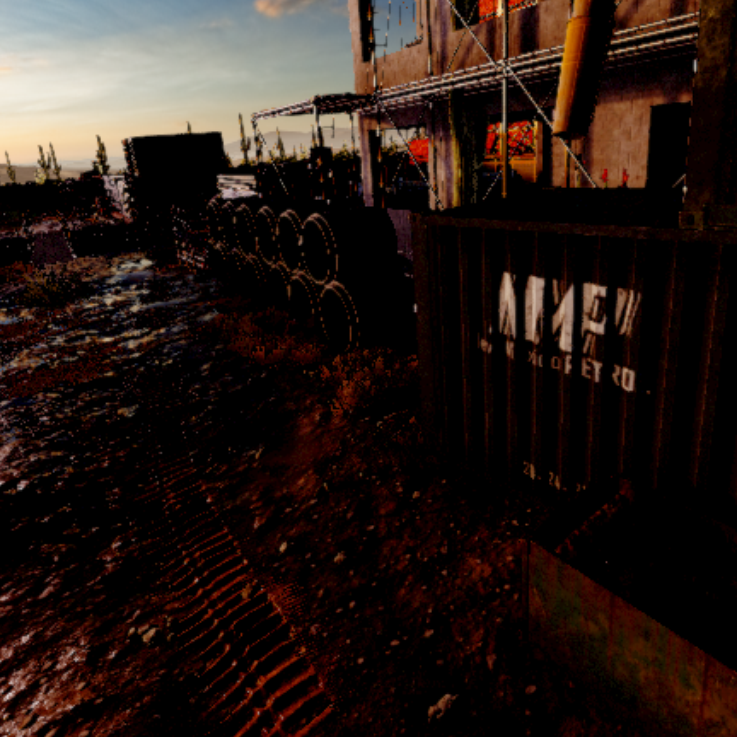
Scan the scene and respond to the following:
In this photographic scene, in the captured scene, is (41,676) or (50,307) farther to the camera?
(50,307)

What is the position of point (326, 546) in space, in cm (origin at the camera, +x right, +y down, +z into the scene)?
(-36, 151, 492)

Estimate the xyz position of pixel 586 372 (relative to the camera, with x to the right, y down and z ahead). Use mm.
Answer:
(1694, 12, 4238)

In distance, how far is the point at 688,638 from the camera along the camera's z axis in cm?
275

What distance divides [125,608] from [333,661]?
70.8 inches

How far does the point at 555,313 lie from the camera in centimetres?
426

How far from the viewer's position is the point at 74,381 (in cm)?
916

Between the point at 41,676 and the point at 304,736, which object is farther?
the point at 41,676

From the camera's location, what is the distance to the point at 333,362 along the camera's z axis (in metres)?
8.34

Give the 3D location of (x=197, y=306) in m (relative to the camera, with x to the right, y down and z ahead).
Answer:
(-4.17, -1.58, 13.30)

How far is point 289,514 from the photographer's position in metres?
5.42

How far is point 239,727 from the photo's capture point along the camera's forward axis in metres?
3.39

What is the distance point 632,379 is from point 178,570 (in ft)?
13.1

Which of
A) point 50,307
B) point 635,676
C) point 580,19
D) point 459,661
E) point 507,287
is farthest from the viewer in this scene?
point 50,307

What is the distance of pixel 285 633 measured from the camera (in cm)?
399

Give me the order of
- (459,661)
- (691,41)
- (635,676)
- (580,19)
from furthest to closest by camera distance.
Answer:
(691,41), (580,19), (459,661), (635,676)

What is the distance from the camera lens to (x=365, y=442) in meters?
6.34

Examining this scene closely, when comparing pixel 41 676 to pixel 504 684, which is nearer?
pixel 504 684

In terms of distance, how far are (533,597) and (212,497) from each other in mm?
3558

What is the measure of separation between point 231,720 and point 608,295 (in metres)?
3.61

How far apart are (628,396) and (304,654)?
286 centimetres

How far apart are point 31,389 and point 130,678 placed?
21.7 feet

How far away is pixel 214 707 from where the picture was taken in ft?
11.5
